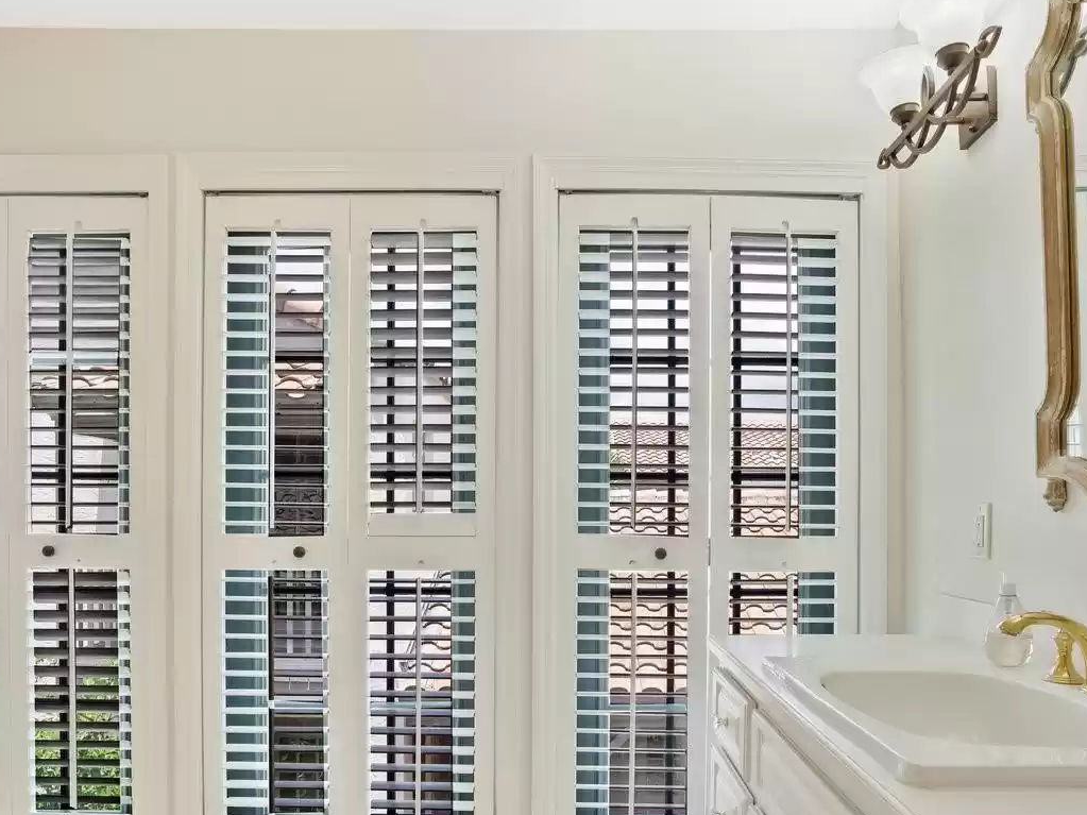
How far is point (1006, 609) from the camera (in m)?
1.469
